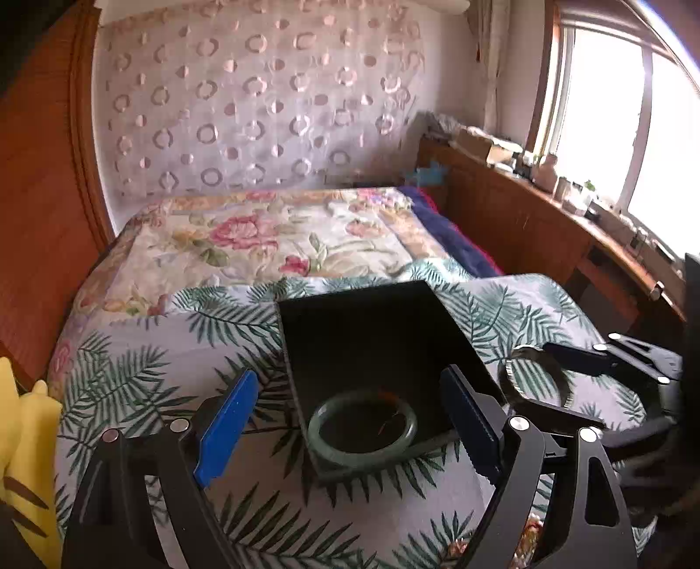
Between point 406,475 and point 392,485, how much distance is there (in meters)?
0.01

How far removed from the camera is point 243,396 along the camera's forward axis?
9.4cm

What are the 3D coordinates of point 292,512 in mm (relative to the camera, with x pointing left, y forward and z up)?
(38, 132, -139)

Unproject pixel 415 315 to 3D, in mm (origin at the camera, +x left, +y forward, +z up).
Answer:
(-57, 230, -15)

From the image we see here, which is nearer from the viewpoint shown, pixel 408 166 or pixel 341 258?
pixel 341 258

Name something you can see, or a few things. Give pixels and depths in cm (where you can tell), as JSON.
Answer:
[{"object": "open black box", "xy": [372, 333], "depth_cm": 22.8}, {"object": "cuff", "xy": [536, 379], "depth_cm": 22.3}, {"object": "pale green jade bangle", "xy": [362, 427]}, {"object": "floral quilt", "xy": [271, 237], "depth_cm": 89.2}]

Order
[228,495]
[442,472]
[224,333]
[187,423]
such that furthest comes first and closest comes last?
[224,333] > [442,472] > [228,495] > [187,423]

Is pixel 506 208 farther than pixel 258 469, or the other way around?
pixel 506 208

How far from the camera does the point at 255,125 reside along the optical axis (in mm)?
1430

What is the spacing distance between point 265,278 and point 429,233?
2.216 feet

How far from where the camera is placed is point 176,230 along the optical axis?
853mm

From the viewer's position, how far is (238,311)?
25.4cm

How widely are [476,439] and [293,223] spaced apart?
99.6 cm

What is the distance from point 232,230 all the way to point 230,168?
39.39 inches

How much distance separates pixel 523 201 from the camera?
114.1 cm

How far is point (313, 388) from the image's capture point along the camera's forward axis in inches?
7.87

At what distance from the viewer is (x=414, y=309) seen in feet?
0.75

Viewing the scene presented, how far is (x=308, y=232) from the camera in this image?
93.5 centimetres
